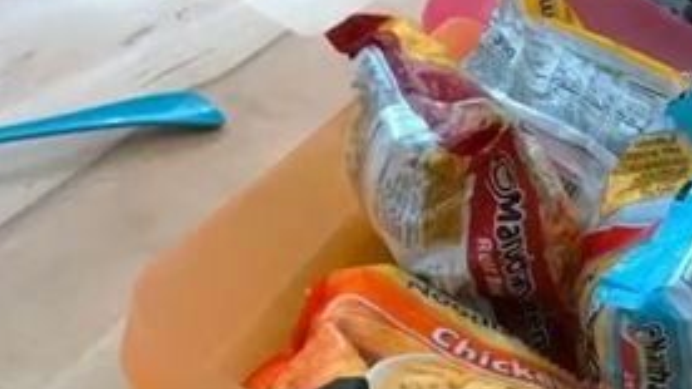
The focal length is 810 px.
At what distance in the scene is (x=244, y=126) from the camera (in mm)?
374

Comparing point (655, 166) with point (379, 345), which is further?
point (655, 166)

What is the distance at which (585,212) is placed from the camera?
29.8cm

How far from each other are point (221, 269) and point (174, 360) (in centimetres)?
4.3

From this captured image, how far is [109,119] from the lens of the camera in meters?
0.330

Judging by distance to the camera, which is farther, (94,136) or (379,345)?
(94,136)

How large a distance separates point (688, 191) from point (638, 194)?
3.1cm

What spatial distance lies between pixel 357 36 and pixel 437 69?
0.033 metres

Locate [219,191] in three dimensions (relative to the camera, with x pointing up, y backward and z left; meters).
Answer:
(0.000, -0.335, 0.047)

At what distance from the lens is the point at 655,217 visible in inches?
9.49

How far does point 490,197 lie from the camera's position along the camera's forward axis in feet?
0.811

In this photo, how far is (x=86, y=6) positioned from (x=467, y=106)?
0.710ft

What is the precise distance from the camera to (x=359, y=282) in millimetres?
250

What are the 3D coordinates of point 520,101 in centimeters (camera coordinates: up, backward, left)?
(3.7, -32.4, -7.0)

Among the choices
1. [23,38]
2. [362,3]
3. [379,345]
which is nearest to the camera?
[379,345]

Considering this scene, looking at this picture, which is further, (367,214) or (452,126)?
(367,214)

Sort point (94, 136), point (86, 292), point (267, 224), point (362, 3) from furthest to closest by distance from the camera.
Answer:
point (362, 3)
point (94, 136)
point (86, 292)
point (267, 224)

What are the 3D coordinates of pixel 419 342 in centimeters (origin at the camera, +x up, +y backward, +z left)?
(-4.2, -22.9, -2.1)

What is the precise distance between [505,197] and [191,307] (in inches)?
3.75

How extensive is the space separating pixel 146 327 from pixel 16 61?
7.74 inches

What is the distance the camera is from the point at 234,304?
235mm

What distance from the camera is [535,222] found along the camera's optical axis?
0.249 m

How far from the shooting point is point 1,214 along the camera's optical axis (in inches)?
11.47
